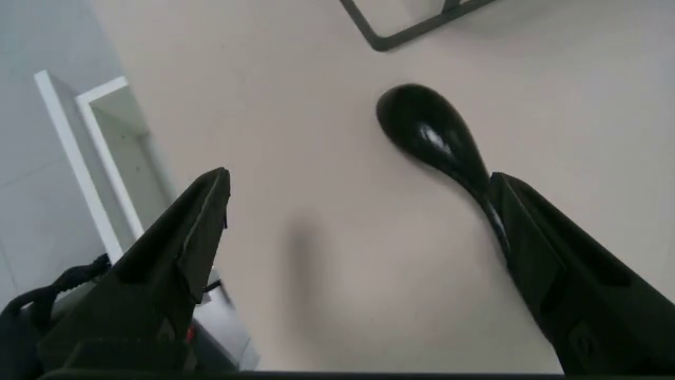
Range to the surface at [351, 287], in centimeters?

Roughly 20.7 cm

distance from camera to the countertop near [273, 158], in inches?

Roughly 8.8 in

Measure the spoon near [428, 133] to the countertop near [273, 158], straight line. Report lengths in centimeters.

Roughly 9.8 cm

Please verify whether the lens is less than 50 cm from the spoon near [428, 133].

Yes

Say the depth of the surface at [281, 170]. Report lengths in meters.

Roughly 0.221 m

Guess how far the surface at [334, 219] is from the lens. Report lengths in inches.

Roughly 8.5 in

